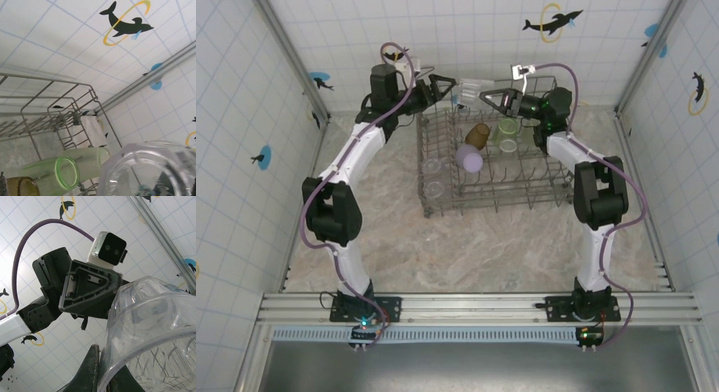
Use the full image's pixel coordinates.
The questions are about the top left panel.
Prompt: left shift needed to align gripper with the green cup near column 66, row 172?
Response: yes

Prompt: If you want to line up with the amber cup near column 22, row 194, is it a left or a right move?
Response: left

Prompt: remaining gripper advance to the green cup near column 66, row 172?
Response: 19.5 centimetres

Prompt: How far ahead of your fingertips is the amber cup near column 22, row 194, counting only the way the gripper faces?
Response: 11.7 centimetres

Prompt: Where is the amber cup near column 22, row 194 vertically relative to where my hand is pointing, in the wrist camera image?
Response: down 14.1 centimetres

